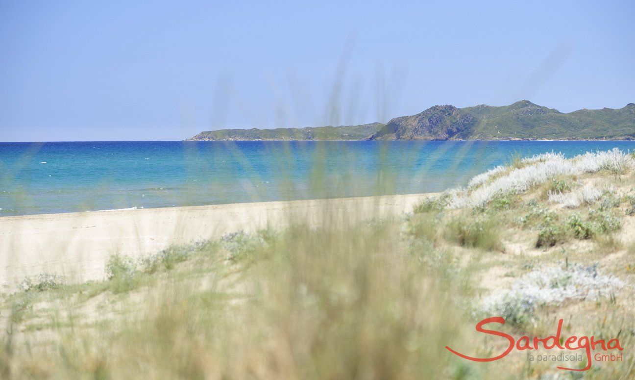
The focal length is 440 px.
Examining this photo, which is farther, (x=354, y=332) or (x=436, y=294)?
(x=436, y=294)

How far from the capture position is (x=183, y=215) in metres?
2.91

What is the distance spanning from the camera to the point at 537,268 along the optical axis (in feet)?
15.3

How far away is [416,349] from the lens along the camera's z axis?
1789 millimetres

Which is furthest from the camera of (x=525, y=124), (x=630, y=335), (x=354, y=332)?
(x=525, y=124)

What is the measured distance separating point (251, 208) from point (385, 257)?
6427 mm

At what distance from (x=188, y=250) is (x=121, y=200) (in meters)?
19.1

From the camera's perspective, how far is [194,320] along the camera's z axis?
2.39m

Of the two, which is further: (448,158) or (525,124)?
(525,124)

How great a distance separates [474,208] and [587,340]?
17.2 ft

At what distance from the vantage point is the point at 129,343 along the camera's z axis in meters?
2.31

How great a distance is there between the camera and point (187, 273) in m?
2.72

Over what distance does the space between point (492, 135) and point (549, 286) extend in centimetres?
229

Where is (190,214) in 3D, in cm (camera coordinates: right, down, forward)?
(-82, 16, 287)

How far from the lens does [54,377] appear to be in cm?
206

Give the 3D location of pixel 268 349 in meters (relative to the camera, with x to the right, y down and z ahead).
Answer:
(-0.20, 0.67, 1.84)

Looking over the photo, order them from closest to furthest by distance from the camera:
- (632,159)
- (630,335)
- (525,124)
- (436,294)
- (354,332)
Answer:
1. (354,332)
2. (436,294)
3. (630,335)
4. (525,124)
5. (632,159)

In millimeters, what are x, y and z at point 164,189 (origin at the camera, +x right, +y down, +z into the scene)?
(-8736, -28, 25312)

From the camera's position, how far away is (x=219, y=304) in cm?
262

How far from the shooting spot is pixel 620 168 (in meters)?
9.35

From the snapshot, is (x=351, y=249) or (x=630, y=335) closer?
(x=351, y=249)

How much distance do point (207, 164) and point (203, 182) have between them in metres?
0.13

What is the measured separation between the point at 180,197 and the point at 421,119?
1.73 metres
